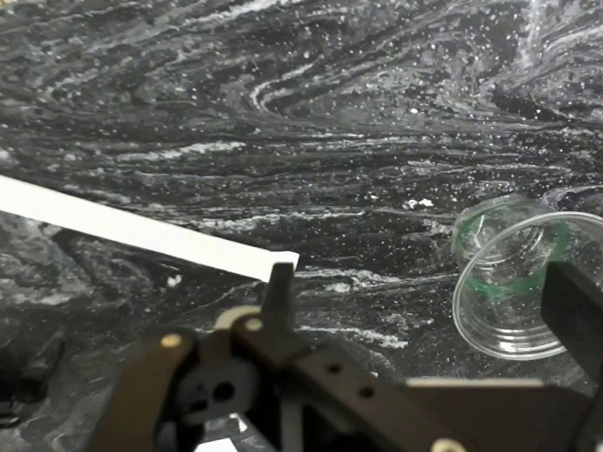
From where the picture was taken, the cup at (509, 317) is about 0.346 m away.
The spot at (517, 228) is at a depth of 0.297 m.
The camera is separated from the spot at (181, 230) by 0.288 m.
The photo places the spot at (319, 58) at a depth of 0.239 m.
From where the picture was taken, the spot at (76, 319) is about 0.334 m away.
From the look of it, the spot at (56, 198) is 0.276 m from the camera.
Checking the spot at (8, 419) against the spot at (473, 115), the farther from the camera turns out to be the spot at (8, 419).
